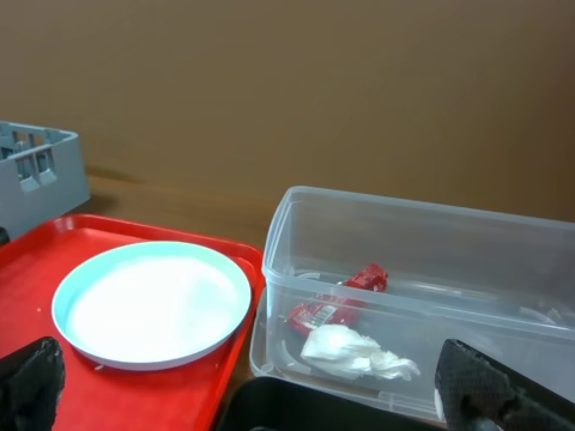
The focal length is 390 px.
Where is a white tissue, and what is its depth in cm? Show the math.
Pixel: (343, 352)
Opposite edges: (309, 336), (396, 377)
Span in pixels = sqrt((396 - 309)**2 + (377 - 336)**2) = 96 px
Real span ~ 7.0 cm
Depth = focal length * real span / span in pixels = 390 * 7.0 / 96 = 28.4 cm
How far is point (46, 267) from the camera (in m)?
0.43
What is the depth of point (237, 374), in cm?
31.6
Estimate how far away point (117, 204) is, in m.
0.60
